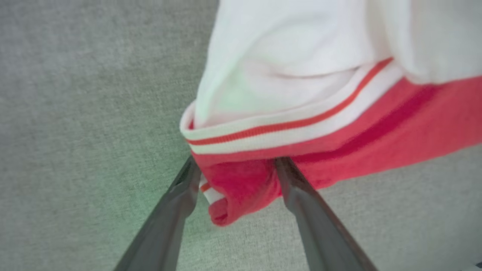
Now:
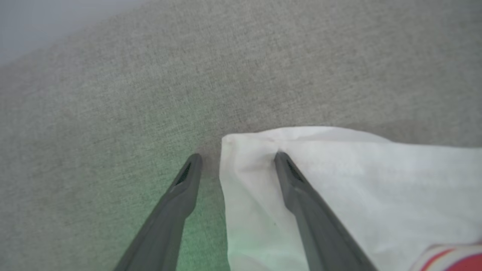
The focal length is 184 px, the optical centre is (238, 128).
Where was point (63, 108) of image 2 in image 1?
out of view
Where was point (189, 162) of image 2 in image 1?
on the gripper
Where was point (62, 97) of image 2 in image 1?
out of view
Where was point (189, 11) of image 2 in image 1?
out of view
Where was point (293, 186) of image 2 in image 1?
on the gripper
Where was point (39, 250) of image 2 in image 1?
out of view
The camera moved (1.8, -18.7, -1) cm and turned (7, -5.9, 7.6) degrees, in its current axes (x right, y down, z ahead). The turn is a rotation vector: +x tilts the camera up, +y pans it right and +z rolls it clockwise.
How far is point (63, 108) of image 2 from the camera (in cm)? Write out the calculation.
In image 1: out of view, so can't triangulate
Depth: about 11.5 cm
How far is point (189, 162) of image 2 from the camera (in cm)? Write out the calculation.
In image 1: it moves with the camera, so can't triangulate
Depth: about 9.2 cm
